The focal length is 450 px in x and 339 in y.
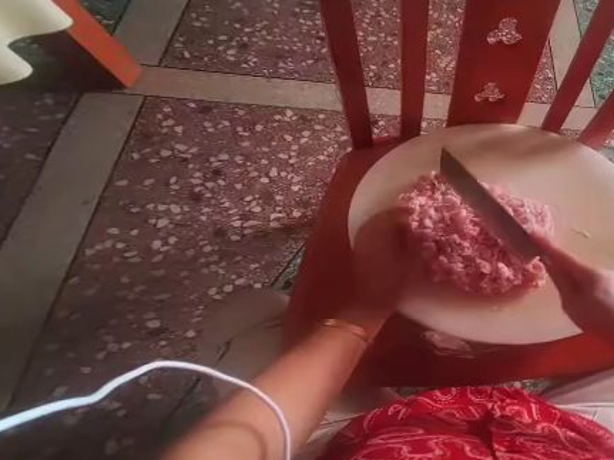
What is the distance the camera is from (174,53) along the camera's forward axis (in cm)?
129.8

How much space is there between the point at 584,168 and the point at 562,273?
29.2 cm

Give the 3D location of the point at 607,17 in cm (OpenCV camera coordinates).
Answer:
(29.2, -30.3, 38.7)

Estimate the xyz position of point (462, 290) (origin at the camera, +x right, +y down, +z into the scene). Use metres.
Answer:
(0.153, 0.089, 0.470)

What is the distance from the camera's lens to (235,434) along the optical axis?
1.109 feet

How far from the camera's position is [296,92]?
1.203 m

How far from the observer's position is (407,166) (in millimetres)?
550

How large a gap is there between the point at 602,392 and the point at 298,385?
362mm

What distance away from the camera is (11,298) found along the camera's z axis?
1.103m

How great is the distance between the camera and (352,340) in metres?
0.414

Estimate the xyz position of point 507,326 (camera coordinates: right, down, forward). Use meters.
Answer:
(0.200, 0.142, 0.458)

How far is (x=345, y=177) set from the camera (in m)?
0.597

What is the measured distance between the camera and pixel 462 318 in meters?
0.471

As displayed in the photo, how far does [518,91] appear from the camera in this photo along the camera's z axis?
1.687 feet
